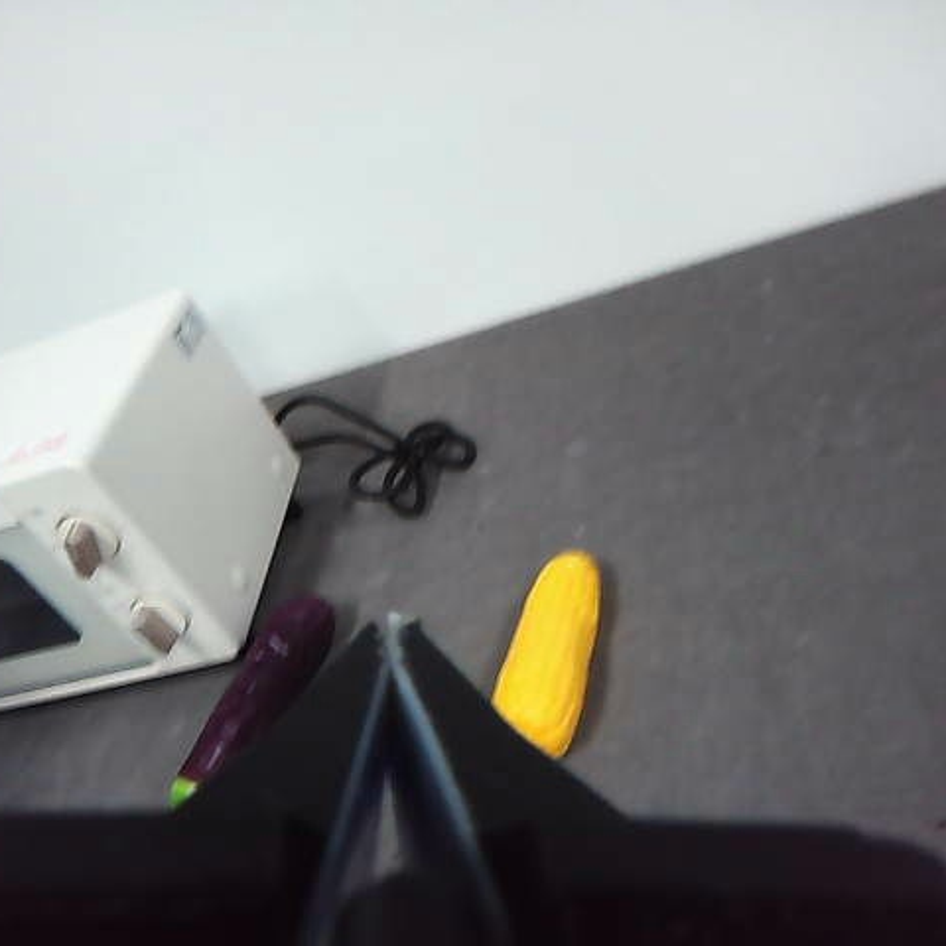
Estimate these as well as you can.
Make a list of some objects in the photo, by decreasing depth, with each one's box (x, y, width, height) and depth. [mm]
black power cord: [274, 394, 203, 124], 670 mm
purple eggplant: [169, 597, 166, 211], 558 mm
yellow corn cob: [493, 550, 108, 207], 447 mm

